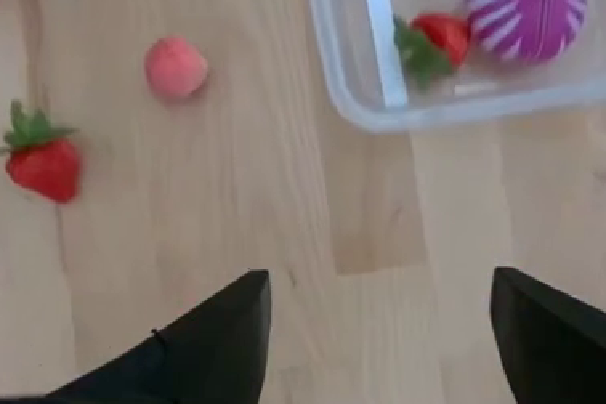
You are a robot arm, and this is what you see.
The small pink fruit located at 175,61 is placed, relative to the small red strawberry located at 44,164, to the right in this shot.
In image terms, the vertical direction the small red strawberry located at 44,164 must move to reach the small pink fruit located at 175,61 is up.
